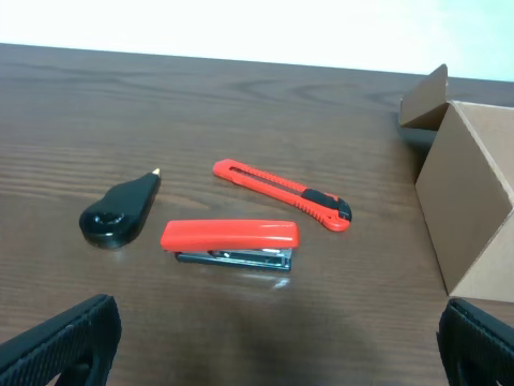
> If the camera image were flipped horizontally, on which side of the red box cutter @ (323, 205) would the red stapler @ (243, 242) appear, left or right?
right
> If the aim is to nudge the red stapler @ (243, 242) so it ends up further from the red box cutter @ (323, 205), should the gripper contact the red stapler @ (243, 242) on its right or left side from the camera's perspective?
right
